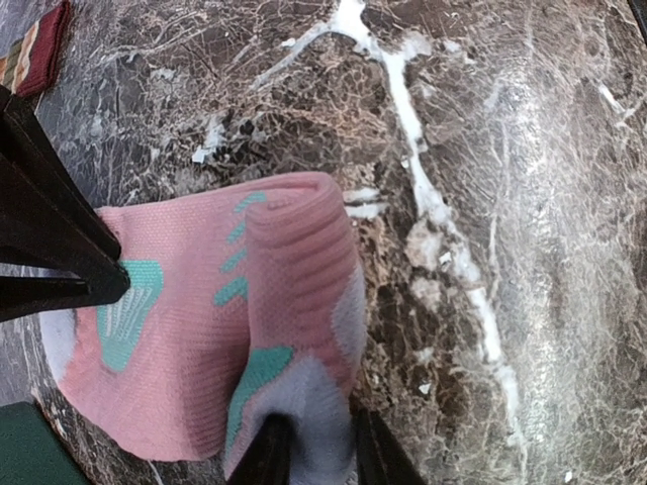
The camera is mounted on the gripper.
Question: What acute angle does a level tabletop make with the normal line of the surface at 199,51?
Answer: 90°

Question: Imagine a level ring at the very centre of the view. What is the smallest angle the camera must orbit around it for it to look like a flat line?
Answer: 73°

